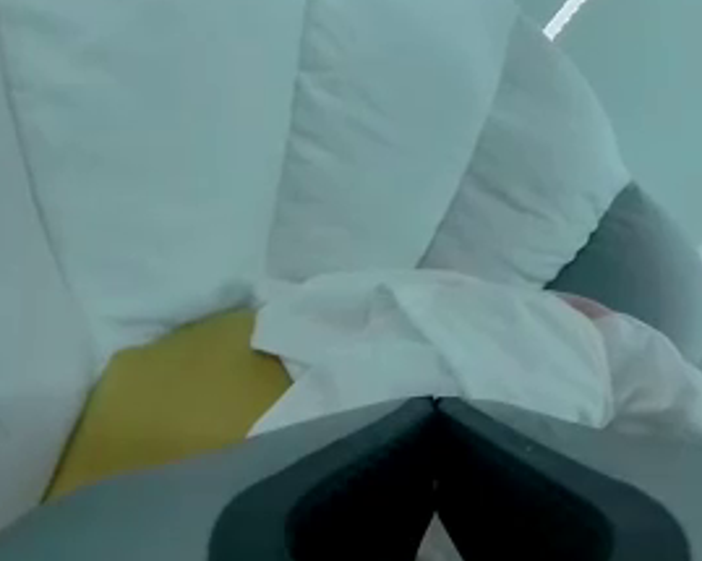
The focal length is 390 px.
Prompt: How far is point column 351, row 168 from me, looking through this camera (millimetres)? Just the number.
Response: 294

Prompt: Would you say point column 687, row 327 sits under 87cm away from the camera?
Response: Yep

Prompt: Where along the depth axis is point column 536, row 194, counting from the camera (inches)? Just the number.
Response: 14

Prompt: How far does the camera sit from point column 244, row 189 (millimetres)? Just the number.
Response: 251

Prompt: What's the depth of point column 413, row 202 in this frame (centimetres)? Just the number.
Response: 33

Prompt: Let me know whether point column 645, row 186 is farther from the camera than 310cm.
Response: Nope

